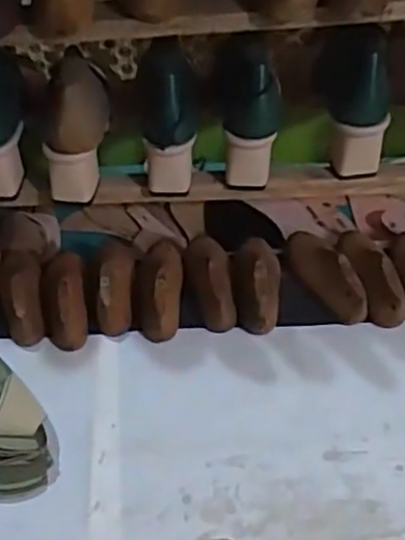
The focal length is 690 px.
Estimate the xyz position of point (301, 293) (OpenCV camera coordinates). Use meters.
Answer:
(0.113, 0.029, 0.803)

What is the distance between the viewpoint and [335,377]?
72.7cm

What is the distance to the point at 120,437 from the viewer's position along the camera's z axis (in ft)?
2.217

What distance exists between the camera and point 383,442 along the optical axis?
2.205 ft

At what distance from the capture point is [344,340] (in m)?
0.762

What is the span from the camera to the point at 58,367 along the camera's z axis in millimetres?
730

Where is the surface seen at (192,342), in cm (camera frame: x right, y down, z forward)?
(-1.1, 8.0, 75.6)

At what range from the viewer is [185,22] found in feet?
2.050

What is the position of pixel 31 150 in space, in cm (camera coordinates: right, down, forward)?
(-19.1, -13.2, 77.6)

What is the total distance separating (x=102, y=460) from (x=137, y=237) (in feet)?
1.527

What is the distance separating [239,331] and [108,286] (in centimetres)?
15.3

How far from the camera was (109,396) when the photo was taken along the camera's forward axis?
0.708m

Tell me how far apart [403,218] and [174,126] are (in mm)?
498

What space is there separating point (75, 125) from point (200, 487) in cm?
37.6

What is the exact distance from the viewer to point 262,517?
62.3cm

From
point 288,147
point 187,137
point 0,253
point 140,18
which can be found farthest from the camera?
point 288,147

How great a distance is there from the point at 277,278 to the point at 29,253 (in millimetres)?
346

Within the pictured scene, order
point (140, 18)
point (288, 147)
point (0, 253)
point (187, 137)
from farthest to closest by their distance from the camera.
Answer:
point (288, 147) → point (0, 253) → point (187, 137) → point (140, 18)

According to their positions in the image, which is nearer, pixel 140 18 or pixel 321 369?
pixel 140 18

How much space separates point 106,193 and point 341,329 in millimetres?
302

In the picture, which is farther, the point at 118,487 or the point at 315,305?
the point at 315,305

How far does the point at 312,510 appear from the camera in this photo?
0.629 meters

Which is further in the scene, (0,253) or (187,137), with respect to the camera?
(0,253)
